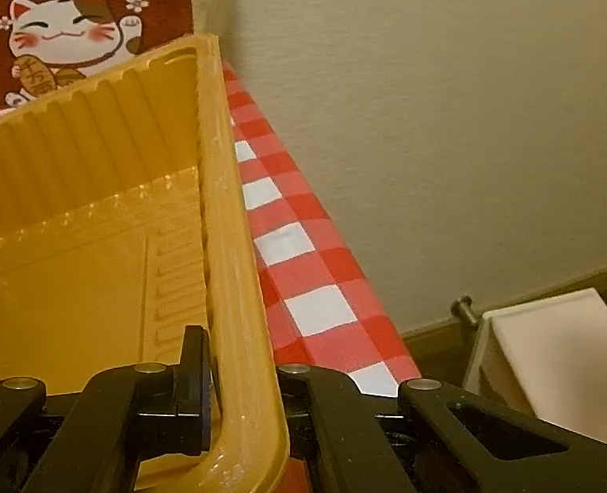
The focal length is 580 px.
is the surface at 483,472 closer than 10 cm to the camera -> Yes
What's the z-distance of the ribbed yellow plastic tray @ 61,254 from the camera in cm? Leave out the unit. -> 27.0
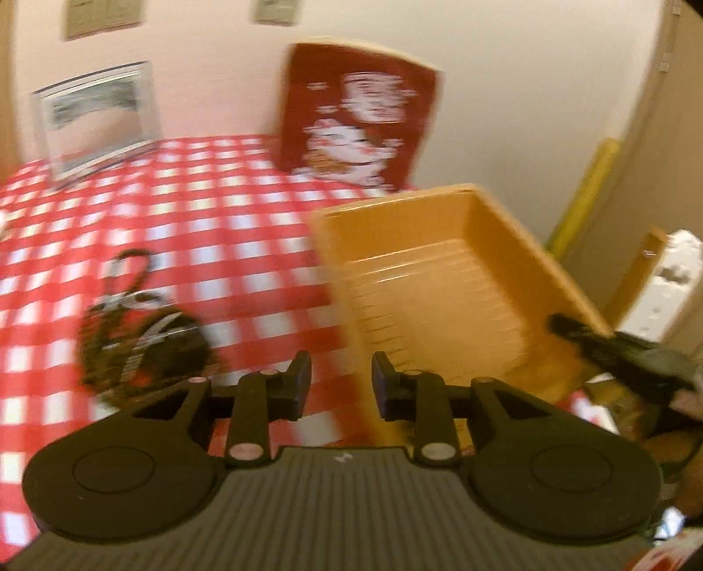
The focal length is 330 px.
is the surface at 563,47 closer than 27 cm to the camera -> No
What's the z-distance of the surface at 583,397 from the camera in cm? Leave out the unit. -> 28.1
